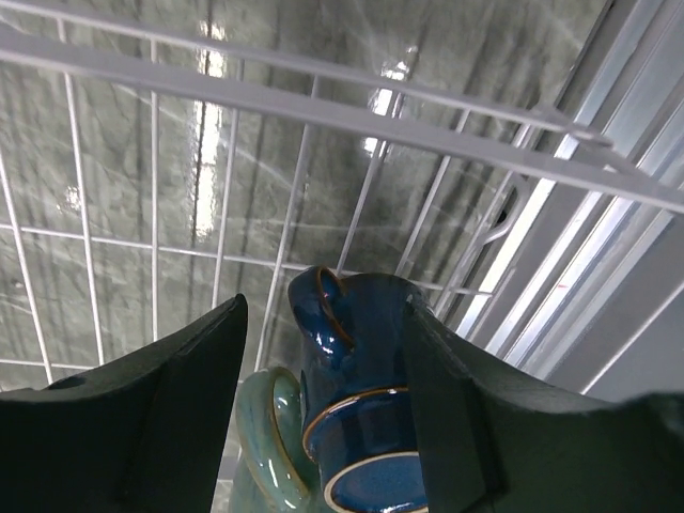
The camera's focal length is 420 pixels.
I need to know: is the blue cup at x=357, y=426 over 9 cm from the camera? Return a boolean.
true
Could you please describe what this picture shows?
Two dark gripper fingers are on either side of a glossy blue mug, with a green glazed piece beside it, near a pale wire rack above a shiny grey floor.
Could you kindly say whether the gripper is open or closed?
The gripper is open, with its fingers apart.
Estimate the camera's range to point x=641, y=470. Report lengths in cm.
3.7 cm
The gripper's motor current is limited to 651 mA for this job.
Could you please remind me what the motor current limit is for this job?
651 mA
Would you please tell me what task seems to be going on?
The gripper seems to be handling a blue mug at a wire rack.
